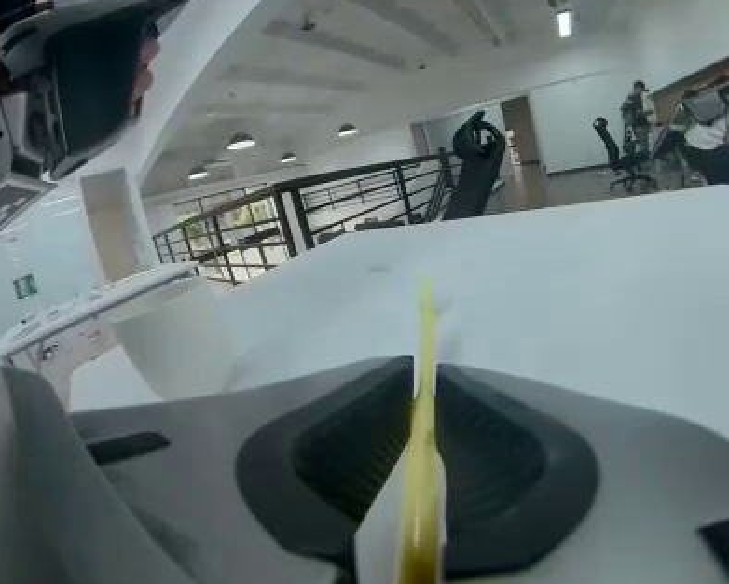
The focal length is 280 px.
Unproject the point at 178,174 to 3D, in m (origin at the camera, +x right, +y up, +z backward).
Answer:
(-4.208, 2.289, -5.466)

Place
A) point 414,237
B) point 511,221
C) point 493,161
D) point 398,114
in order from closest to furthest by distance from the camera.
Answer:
point 511,221
point 414,237
point 493,161
point 398,114

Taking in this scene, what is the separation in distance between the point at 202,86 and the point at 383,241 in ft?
8.505

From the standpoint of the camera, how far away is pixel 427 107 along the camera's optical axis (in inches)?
192.53

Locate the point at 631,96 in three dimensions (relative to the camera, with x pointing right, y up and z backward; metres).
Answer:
(3.636, 2.526, -2.106)

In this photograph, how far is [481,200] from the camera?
76.2cm

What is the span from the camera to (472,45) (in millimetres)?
3752

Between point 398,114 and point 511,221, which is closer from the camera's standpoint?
point 511,221

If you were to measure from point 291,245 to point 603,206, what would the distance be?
1778 mm

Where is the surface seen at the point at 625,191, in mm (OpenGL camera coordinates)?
(3065, 1030, -2265)

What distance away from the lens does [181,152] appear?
527.2 cm

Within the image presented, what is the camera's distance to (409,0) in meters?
2.454

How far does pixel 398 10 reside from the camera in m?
2.666

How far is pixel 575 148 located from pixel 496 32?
8.631ft

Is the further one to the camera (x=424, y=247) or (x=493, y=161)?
(x=493, y=161)

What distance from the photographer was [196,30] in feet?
5.160

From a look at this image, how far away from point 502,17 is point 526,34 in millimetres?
823

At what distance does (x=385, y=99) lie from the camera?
205.30 inches

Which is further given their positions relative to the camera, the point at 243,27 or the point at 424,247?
the point at 243,27

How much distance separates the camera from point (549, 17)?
2.549 m

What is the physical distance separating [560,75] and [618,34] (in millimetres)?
1332

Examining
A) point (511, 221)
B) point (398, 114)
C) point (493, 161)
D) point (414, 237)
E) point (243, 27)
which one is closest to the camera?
point (511, 221)

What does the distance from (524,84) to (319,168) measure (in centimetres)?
457.8
